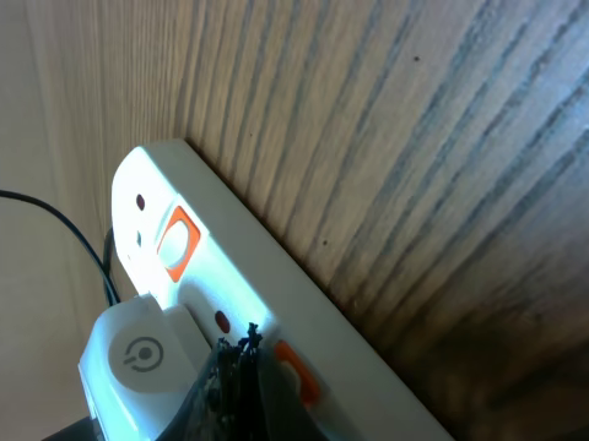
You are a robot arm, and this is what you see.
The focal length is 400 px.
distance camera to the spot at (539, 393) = 7.5 cm
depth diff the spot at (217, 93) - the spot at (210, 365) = 4.6 cm
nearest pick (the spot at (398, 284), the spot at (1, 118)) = the spot at (398, 284)
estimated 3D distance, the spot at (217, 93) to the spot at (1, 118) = 33.7 cm
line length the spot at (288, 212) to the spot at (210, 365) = 4.9 cm
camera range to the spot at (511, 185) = 6.9 cm
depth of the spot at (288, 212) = 11.3 cm
